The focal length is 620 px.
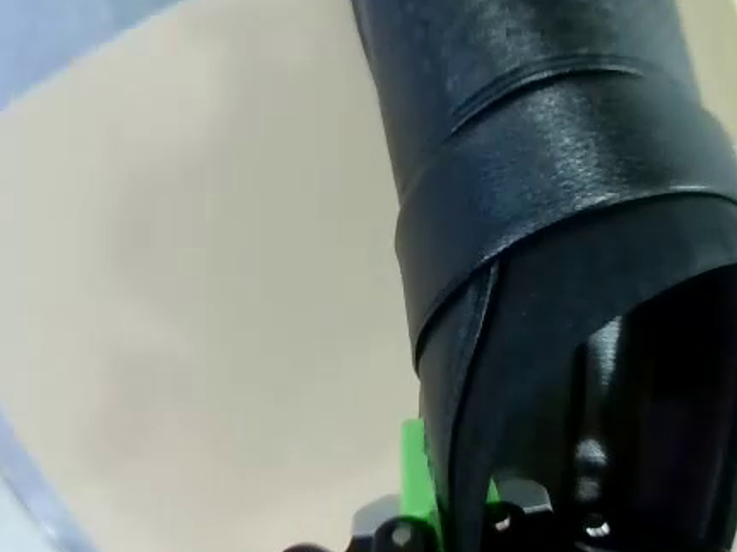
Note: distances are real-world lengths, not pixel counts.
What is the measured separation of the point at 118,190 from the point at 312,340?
0.456 ft

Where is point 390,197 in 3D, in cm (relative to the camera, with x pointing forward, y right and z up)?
(33.2, 1.2, 4.3)

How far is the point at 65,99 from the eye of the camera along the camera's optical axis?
30.5cm

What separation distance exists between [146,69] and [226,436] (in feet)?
0.724

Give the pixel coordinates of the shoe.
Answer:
[551, 94]

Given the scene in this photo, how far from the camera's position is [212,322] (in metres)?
0.347

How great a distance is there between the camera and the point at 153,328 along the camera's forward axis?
0.345 m

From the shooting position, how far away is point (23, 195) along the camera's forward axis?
1.043 feet

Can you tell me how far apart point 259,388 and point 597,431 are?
25.3 centimetres

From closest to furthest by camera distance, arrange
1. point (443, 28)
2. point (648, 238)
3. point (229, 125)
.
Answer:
1. point (648, 238)
2. point (443, 28)
3. point (229, 125)

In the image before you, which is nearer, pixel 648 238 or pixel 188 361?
pixel 648 238

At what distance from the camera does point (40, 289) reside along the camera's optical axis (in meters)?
0.335

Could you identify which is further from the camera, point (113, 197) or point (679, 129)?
point (113, 197)

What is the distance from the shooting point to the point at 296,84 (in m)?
0.312

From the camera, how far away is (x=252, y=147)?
0.320 meters

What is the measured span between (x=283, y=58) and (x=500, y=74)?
23.4cm

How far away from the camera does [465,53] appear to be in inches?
4.00

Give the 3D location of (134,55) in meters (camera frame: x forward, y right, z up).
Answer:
(0.301, -0.127, 0.117)
